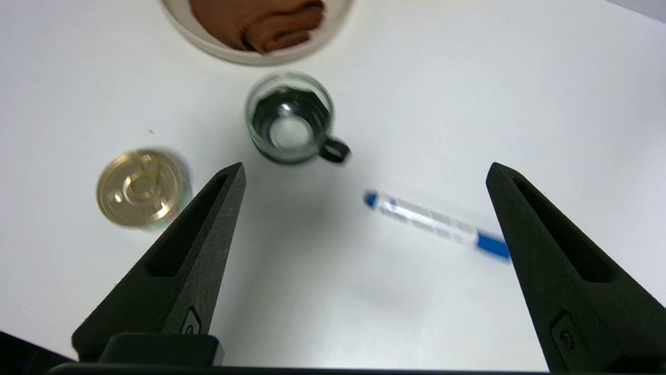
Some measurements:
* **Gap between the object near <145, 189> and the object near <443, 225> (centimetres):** 16
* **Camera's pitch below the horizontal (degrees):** 71
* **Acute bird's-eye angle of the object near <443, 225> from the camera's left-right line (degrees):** 20
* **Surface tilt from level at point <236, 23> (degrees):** 22
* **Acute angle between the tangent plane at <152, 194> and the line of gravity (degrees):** 89
